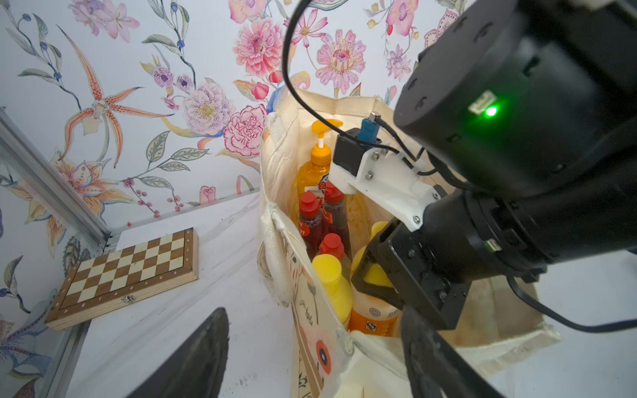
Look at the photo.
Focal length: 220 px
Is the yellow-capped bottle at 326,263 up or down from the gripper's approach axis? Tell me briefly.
You'd move down.
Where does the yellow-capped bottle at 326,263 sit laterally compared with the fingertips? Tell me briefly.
I'd say 1.1 cm right.
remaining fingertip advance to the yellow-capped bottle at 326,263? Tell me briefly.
10.6 cm from the fingertips.
